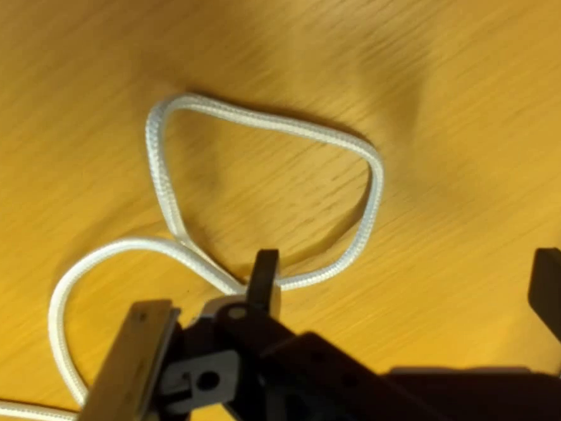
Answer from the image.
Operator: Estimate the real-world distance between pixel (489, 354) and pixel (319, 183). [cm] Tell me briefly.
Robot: roughly 17.6 cm
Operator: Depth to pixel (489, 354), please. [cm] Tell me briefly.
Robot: 28.7 cm or so.
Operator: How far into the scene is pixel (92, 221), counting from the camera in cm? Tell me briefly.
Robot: About 20.6 cm.
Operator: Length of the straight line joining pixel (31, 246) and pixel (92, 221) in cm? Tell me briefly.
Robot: The distance is about 2.8 cm.
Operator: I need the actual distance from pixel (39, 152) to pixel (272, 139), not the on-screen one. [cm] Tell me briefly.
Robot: Best guess: 8.9 cm.
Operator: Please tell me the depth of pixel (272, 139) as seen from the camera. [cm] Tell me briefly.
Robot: I'd say 19.5 cm.
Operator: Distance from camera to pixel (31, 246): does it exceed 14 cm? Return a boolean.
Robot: True
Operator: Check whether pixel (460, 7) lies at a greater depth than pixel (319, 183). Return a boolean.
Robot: False
